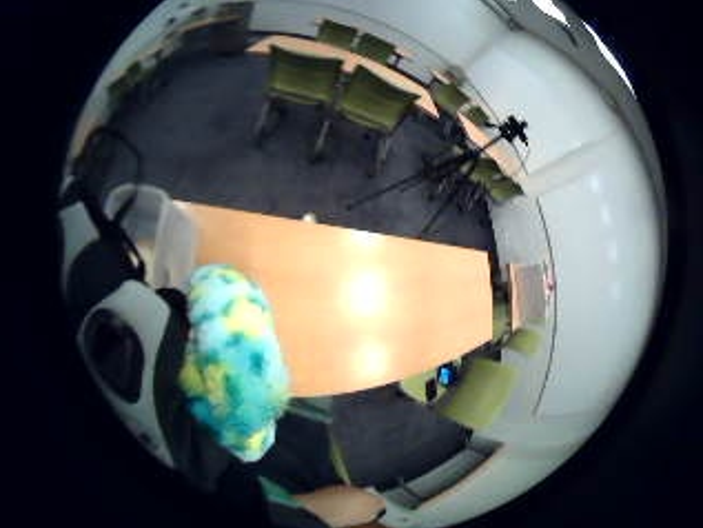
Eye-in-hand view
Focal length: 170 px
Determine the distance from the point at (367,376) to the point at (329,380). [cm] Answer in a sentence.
A string stretched from the point at (367,376) to the point at (329,380) would measure 10.9 centimetres.
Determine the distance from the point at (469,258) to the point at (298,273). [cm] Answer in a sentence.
A string stretched from the point at (469,258) to the point at (298,273) would measure 73.8 centimetres.
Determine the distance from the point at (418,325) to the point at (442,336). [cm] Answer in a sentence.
A string stretched from the point at (418,325) to the point at (442,336) would measure 14.0 centimetres.
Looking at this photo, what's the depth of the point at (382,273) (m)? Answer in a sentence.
Along the camera's viewing axis, the point at (382,273) is 0.496 metres out.
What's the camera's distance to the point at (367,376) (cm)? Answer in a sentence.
Looking through the camera, the point at (367,376) is about 42.3 centimetres away.
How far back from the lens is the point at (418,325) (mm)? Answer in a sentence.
From the viewpoint of this photo, the point at (418,325) is 513 millimetres away.
